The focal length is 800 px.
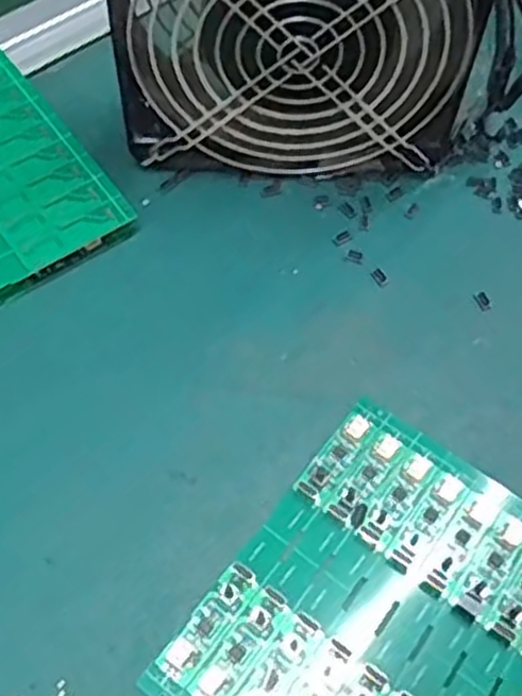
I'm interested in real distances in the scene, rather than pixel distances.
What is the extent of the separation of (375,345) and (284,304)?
0.145ft

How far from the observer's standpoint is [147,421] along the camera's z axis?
1.046 feet

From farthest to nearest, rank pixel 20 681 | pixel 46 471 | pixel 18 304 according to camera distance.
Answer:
pixel 18 304 → pixel 46 471 → pixel 20 681

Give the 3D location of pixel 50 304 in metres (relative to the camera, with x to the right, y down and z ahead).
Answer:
(-0.089, -0.019, 0.342)

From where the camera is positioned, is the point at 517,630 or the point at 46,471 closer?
the point at 517,630

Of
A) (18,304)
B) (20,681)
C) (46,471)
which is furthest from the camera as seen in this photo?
(18,304)

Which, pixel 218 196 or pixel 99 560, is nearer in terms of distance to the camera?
pixel 99 560

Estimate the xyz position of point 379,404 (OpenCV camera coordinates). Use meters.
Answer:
(0.049, 0.023, 0.325)

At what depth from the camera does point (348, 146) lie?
1.196 feet

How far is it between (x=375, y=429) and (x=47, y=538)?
13.0 cm

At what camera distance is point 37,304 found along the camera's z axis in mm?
343

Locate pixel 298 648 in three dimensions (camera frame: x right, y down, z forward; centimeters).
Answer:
(1.3, 10.3, 27.6)

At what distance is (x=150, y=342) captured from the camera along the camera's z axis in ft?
1.10

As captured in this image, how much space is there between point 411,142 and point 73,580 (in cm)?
23.7

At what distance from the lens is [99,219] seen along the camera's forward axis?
1.154 feet

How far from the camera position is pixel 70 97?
418 millimetres

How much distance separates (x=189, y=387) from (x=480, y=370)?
0.403 feet

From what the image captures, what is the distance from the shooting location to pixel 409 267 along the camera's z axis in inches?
14.10

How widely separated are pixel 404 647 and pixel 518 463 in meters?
0.09

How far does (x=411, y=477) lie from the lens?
30.6 cm

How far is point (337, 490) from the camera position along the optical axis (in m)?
0.31

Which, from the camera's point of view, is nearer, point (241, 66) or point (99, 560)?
point (99, 560)

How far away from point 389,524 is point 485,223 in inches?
6.21
